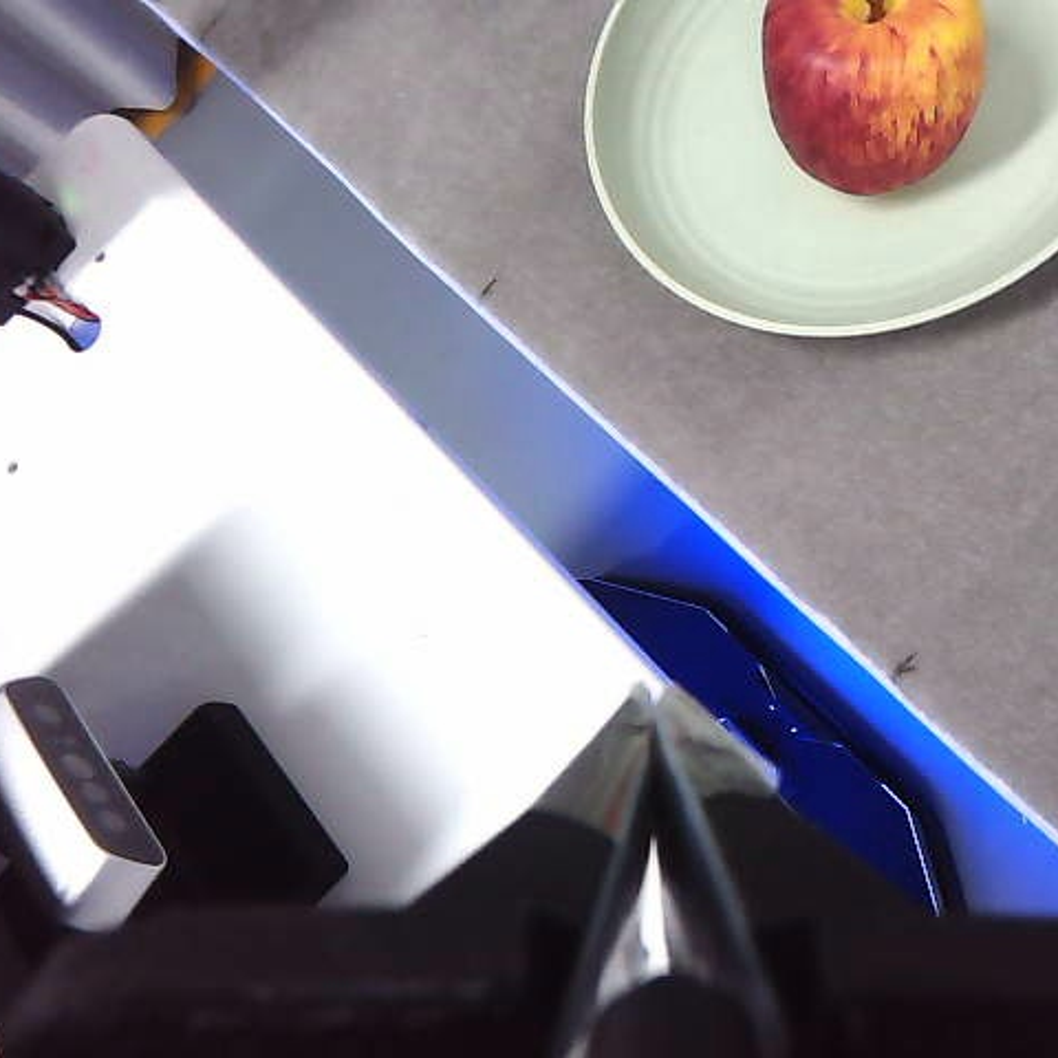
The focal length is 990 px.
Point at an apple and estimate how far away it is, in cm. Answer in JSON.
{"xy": [871, 78], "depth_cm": 29.3}
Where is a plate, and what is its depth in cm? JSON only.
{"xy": [706, 197], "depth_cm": 37.7}
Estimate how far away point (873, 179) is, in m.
0.328
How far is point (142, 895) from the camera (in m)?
0.271
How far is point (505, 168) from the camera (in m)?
0.408
